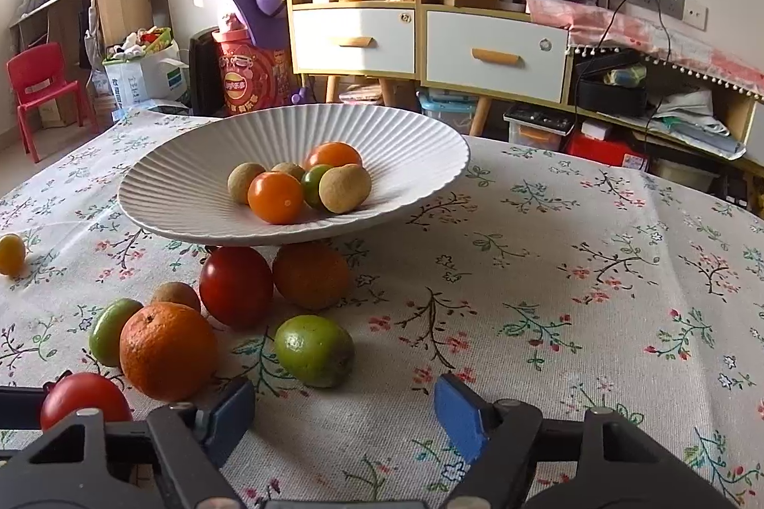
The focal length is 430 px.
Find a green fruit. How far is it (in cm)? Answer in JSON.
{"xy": [314, 349], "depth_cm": 15.4}
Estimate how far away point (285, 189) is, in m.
0.224
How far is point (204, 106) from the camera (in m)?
1.333
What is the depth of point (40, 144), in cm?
160.6
